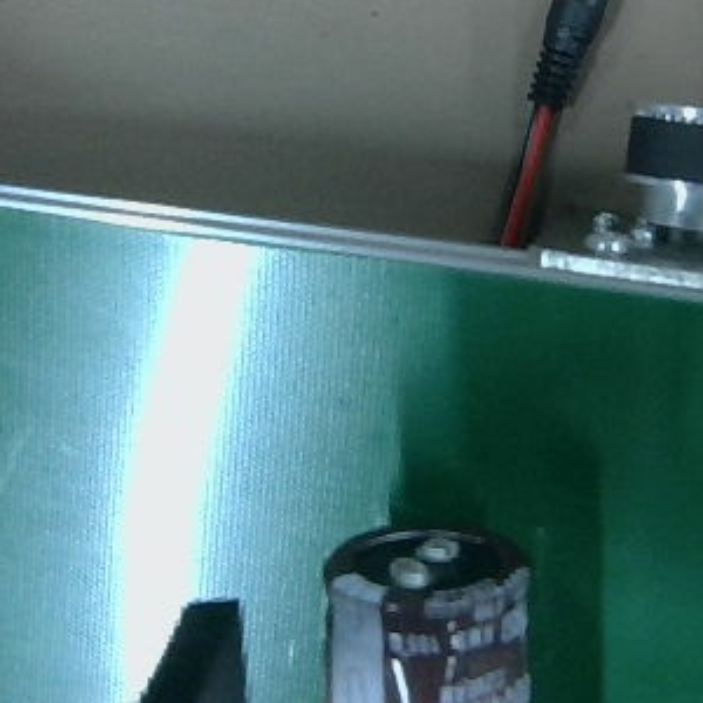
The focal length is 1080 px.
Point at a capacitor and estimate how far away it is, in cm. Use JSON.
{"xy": [430, 678], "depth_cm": 14.4}
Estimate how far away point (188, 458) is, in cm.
18.1
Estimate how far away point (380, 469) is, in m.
0.175
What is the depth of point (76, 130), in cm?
25.2
